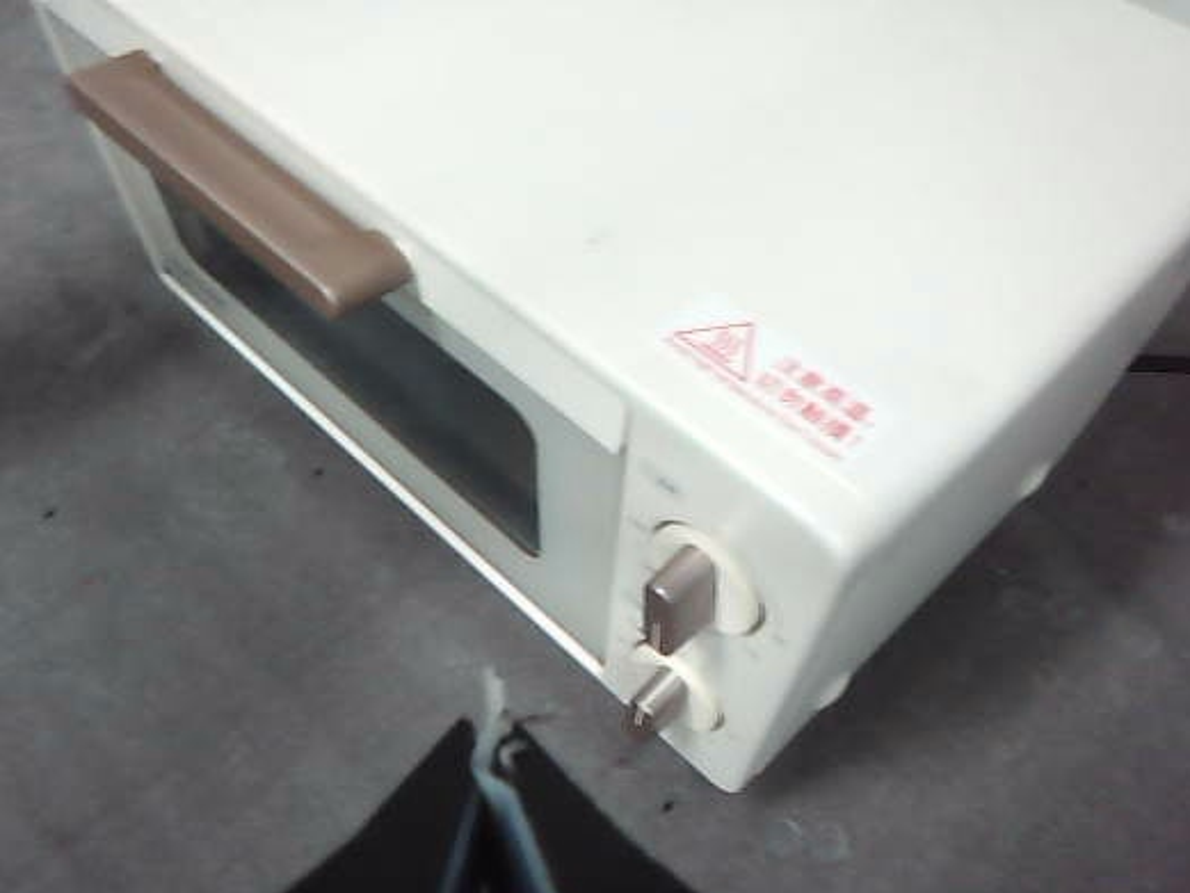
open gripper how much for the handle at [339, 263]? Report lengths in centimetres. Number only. 2.4
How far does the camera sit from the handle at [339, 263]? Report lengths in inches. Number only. 10.8
